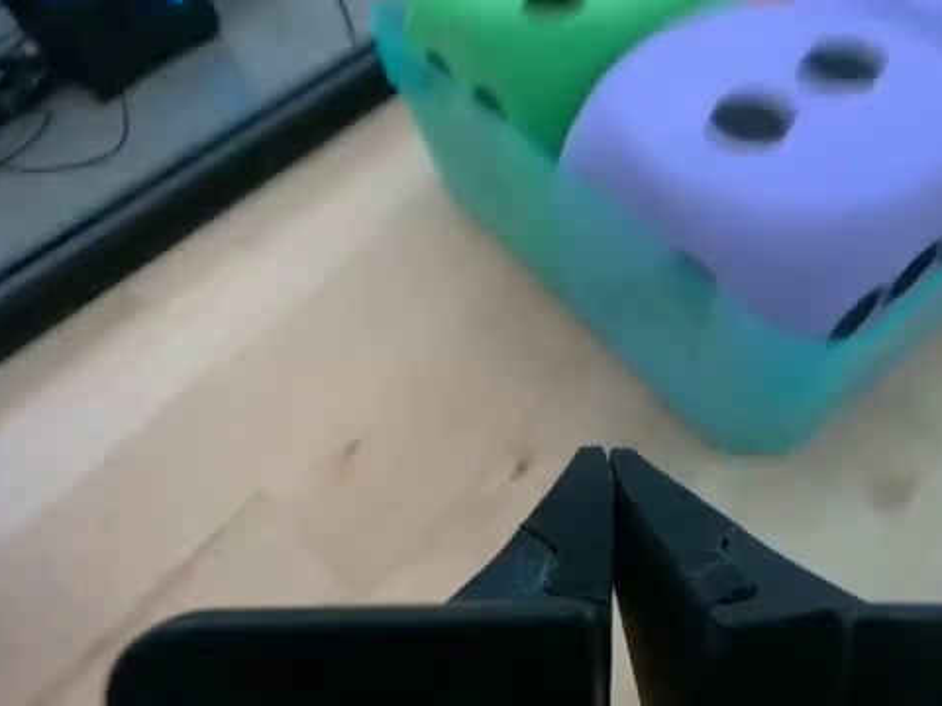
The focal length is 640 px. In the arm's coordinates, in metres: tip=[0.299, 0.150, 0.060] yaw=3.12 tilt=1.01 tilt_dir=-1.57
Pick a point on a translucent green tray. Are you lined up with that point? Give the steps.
Translucent green tray: at (754, 383)
Going straight down, the gripper lands at: (599, 594)
Error right in the image: about 0.035 m
Error up in the image: about 0.032 m
Image right, in the arm's axes = (cos(yaw), sin(yaw)) = (cos(3.12), sin(3.12)) = (-1.000, 0.022)
Image up, in the arm's axes = (-sin(yaw), cos(yaw)) = (-0.022, -1.000)
Move = error right * image right + error up * image up = 0.035 * (-1.000, 0.022) + 0.032 * (-0.022, -1.000) = (-0.036, -0.031) m
Target = tip + move = (0.299, 0.150) + (-0.036, -0.031) = (0.263, 0.119) m
Distance to move = sqrt((-0.036)^2 + (-0.031)^2) = 0.048 m
Lined up (within 0.02 m)? 0.048 >= 0.02, so no
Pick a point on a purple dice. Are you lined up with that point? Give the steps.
Purple dice: at (799, 136)
Going straight down, the gripper lands at: (599, 594)
Error right in the image: about 0.043 m
Error up in the image: about 0.065 m
Image right, in the arm's axes = (cos(yaw), sin(yaw)) = (cos(3.12), sin(3.12)) = (-1.000, 0.022)
Image up, in the arm's axes = (-sin(yaw), cos(yaw)) = (-0.022, -1.000)
Move = error right * image right + error up * image up = 0.043 * (-1.000, 0.022) + 0.065 * (-0.022, -1.000) = (-0.044, -0.064) m
Target = tip + move = (0.299, 0.150) + (-0.044, -0.064) = (0.255, 0.086) m
Distance to move = sqrt((-0.044)^2 + (-0.064)^2) = 0.078 m
Lined up (within 0.02 m)? 0.078 >= 0.02, so no
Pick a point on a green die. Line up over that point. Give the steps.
Green die: at (524, 50)
Going straight down, the gripper lands at: (599, 594)
Error right in the image: about -0.015 m
Error up in the image: about 0.106 m
Image right, in the arm's axes = (cos(yaw), sin(yaw)) = (cos(3.12), sin(3.12)) = (-1.000, 0.022)
Image up, in the arm's axes = (-sin(yaw), cos(yaw)) = (-0.022, -1.000)
Move = error right * image right + error up * image up = -0.015 * (-1.000, 0.022) + 0.106 * (-0.022, -1.000) = (0.013, -0.106) m
Target = tip + move = (0.299, 0.150) + (0.013, -0.106) = (0.312, 0.044) m
Distance to move = sqrt(0.013^2 + (-0.106)^2) = 0.107 m
Already lined up (within 0.02 m)? 0.107 >= 0.02, so no
